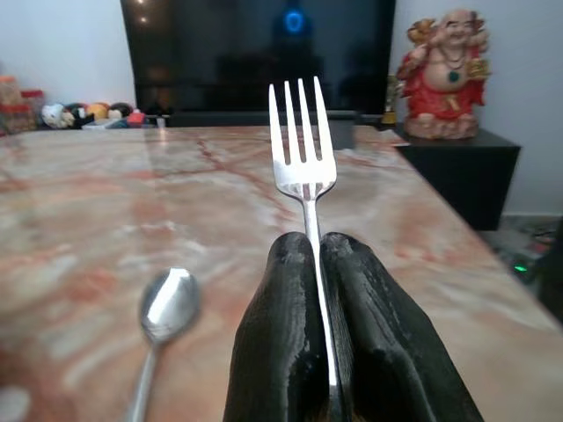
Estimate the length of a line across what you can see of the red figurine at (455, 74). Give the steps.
True size ~ 28.9 cm
Edge pixels: (397, 74), (488, 74)
Size in pixels = 488 - 397 = 91 px
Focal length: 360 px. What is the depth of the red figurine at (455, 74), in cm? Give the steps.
Depth = focal length * true size / size in pixels = 360 * 28.9 / 91 = 114.3 cm
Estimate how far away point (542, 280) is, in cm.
91.4
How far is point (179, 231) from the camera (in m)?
0.35
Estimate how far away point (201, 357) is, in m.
0.21
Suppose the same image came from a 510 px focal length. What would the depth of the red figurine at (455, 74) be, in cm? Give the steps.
Depth = focal length * true size / size in pixels = 510 * 28.9 / 91 = 162.0 cm
